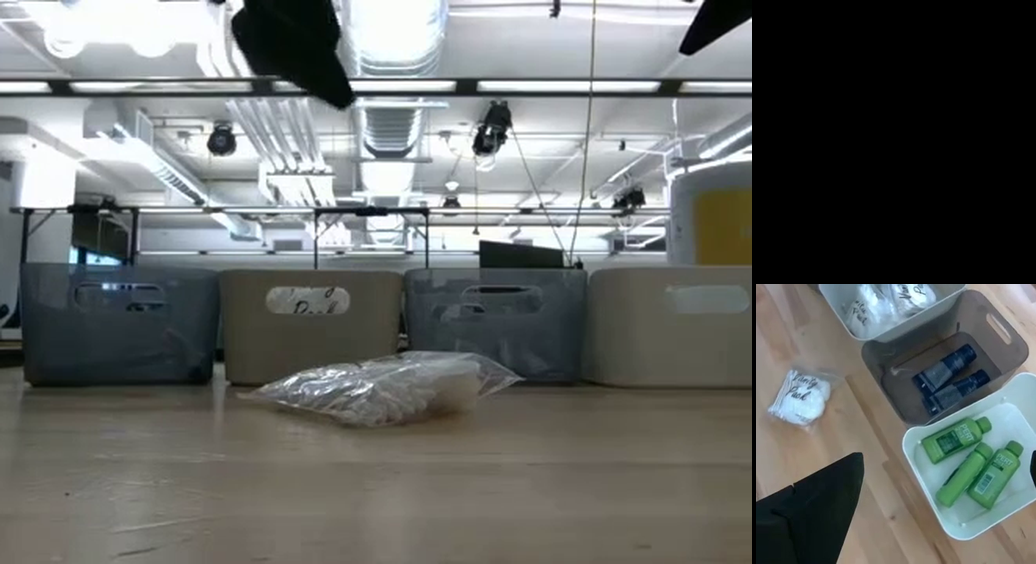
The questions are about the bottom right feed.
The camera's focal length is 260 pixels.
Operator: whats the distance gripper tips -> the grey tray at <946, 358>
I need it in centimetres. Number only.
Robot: 31.0
